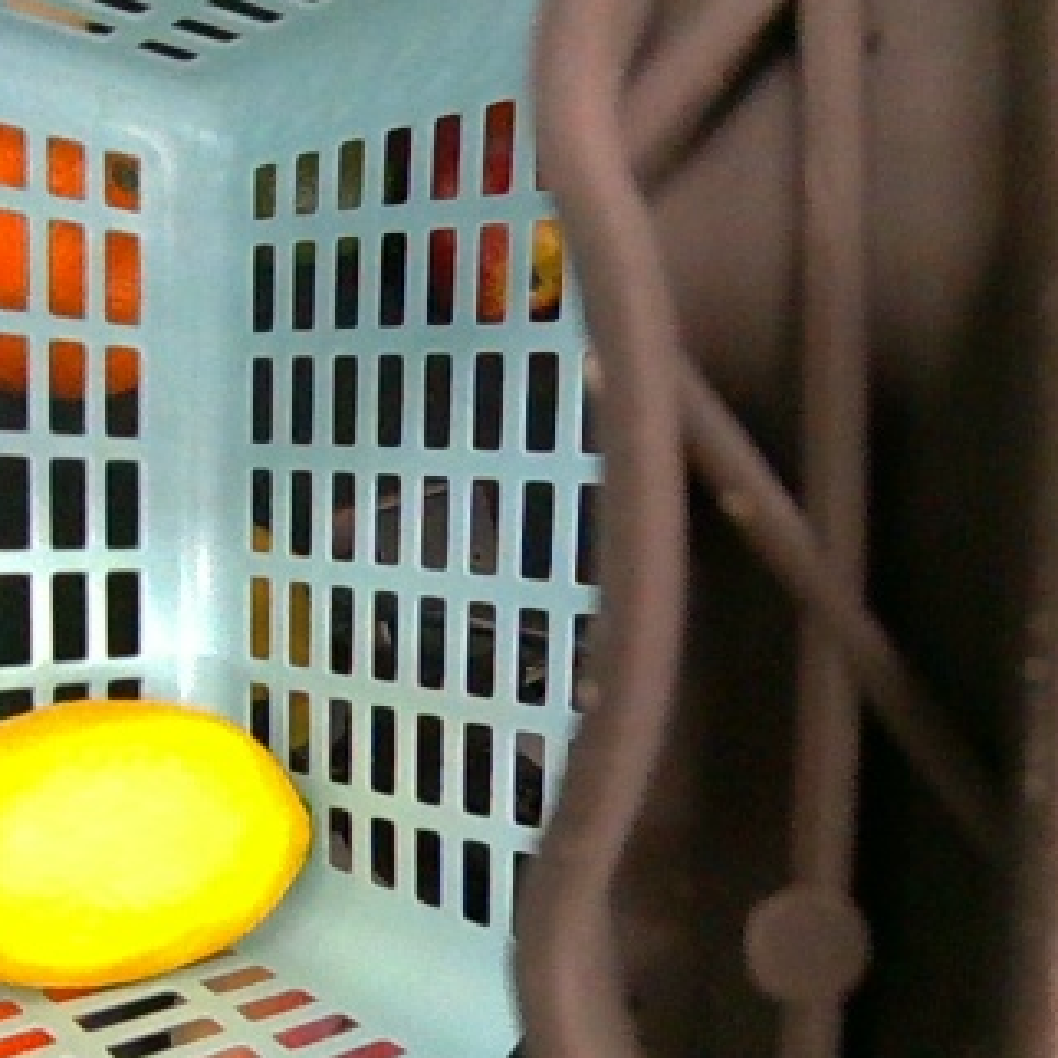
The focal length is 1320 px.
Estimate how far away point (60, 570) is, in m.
0.306
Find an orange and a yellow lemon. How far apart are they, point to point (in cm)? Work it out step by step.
Orange: pixel (60, 261), depth ≈ 30.0 cm
Yellow lemon: pixel (90, 842), depth ≈ 27.5 cm
Offset in the image plane ≈ 13.2 cm
Depth offset = 30.0 - 27.5 = 2.5 cm
Distance = √(offset in the image plane² + depth offset²) = √(13.2² + 2.5²) = 13.4 cm
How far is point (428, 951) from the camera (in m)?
0.304
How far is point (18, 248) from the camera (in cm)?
29.3
